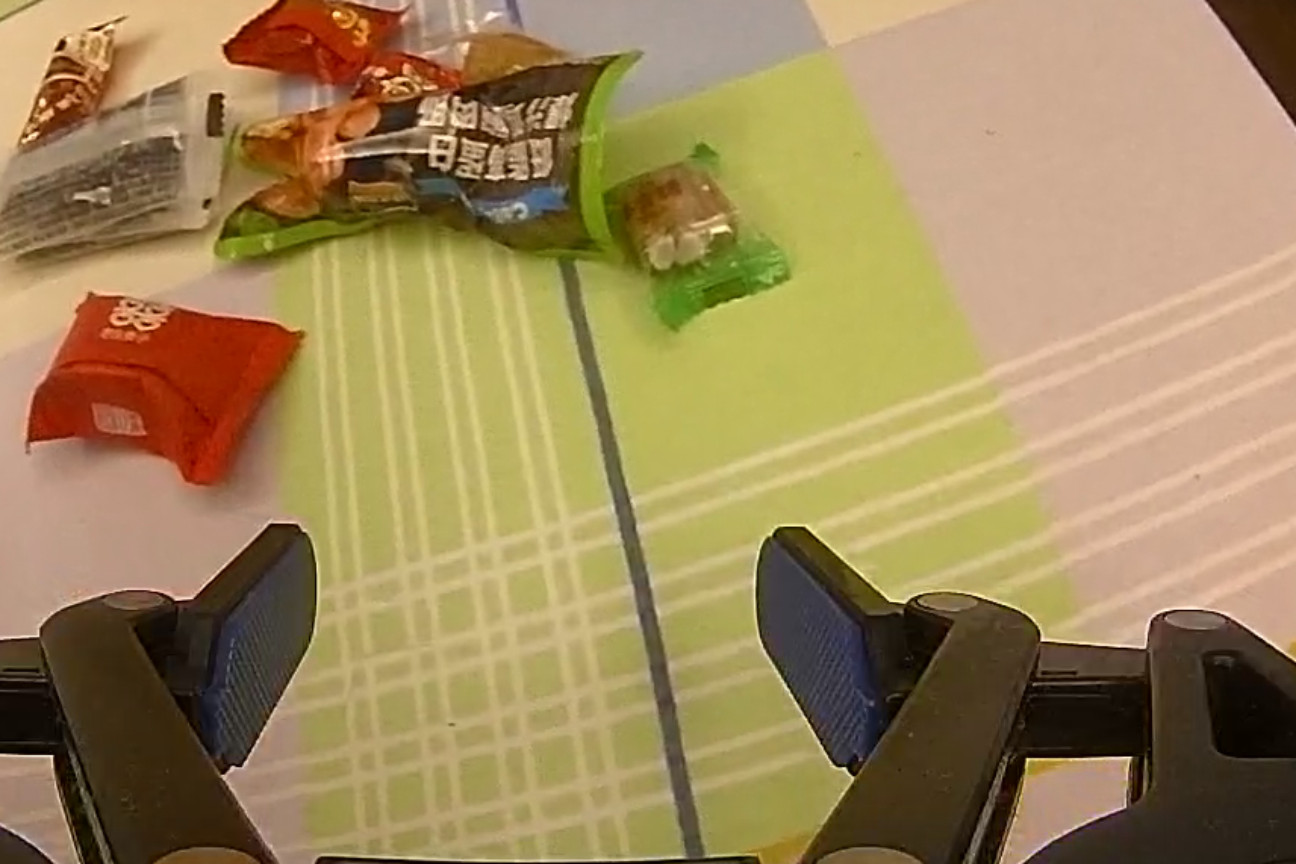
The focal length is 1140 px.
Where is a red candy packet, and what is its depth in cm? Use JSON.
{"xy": [173, 382], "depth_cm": 24.7}
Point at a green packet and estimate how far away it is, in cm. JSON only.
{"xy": [501, 156], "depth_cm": 25.3}
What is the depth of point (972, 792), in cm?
6.5
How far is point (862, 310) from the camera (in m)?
0.229
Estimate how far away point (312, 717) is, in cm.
21.4
